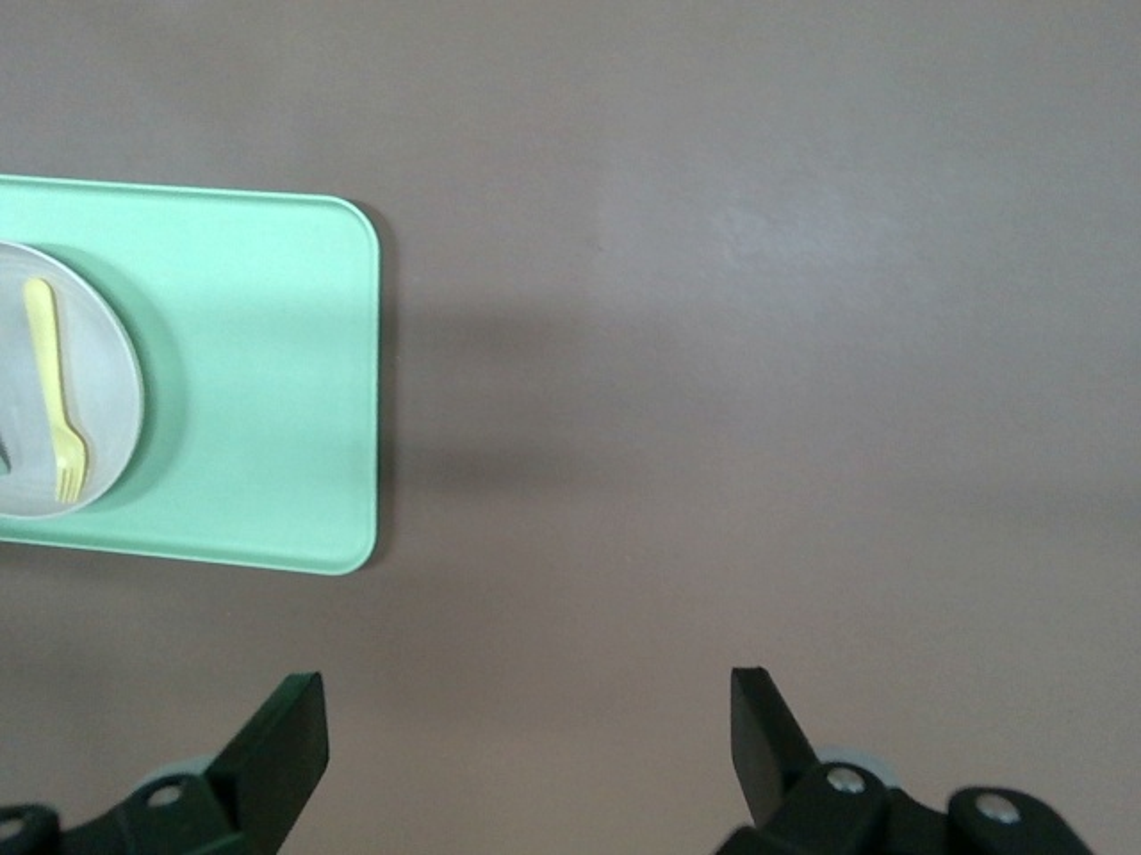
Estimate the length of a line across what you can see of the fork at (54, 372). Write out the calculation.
Actual size: about 16.1 cm
Opposite edges: (40, 279), (75, 501)
Size in pixels = sqrt((75 - 40)^2 + (501 - 279)^2) = 225 px
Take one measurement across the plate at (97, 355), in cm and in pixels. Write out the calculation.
Actual size: about 17.6 cm
Opposite edges: (71, 269), (71, 512)
Size in pixels = 512 - 269 = 243 px
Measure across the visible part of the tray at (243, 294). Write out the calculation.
Actual size: about 26.8 cm
Opposite edges: (186, 558), (190, 189)
Size in pixels = sqrt((190 - 186)^2 + (558 - 189)^2) = 369 px
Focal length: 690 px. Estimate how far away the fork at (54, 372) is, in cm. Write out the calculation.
Distance from the camera = focal length * actual size / size in pixels = 690 * 16.1 / 225 = 49.4 cm
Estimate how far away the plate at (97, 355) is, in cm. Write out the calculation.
Distance from the camera = focal length * actual size / size in pixels = 690 * 17.6 / 243 = 50.0 cm
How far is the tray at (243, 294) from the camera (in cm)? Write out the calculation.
Distance from the camera = focal length * actual size / size in pixels = 690 * 26.8 / 369 = 50.1 cm
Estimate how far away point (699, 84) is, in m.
0.42
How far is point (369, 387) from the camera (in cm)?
47.8
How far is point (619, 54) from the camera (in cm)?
42.1
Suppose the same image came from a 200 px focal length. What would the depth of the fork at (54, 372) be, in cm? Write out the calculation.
Distance from the camera = focal length * actual size / size in pixels = 200 * 16.1 / 225 = 14.3 cm
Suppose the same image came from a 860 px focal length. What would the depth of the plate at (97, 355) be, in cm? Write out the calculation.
Distance from the camera = focal length * actual size / size in pixels = 860 * 17.6 / 243 = 62.3 cm
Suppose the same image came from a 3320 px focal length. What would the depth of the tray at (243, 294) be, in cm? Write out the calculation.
Distance from the camera = focal length * actual size / size in pixels = 3320 * 26.8 / 369 = 241.1 cm
